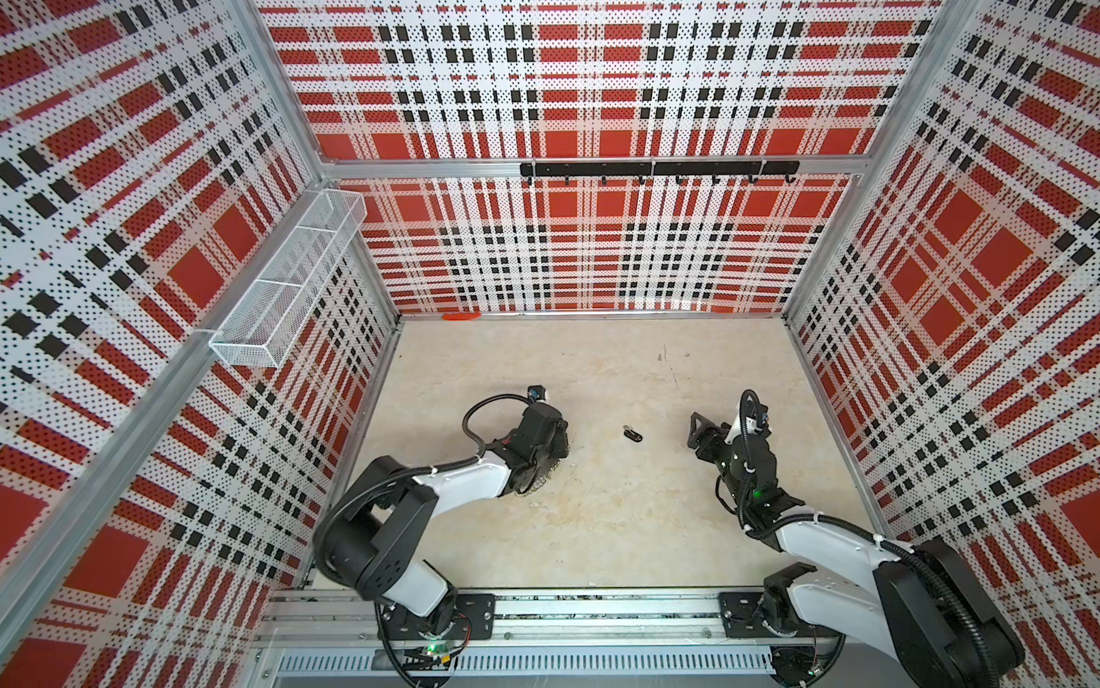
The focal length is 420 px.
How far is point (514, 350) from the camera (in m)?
1.154
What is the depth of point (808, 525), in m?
0.577
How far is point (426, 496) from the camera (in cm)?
46.4
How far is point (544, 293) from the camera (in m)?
1.263
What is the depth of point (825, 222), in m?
1.046
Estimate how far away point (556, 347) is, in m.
1.173
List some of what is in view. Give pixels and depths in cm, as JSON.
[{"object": "black key tag with key", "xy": [629, 432], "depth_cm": 98.9}]
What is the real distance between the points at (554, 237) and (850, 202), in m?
0.705
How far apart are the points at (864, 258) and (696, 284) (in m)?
0.411
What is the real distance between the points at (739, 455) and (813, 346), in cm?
68.0
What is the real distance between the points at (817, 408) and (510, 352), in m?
0.800
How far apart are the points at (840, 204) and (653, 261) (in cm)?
45.9
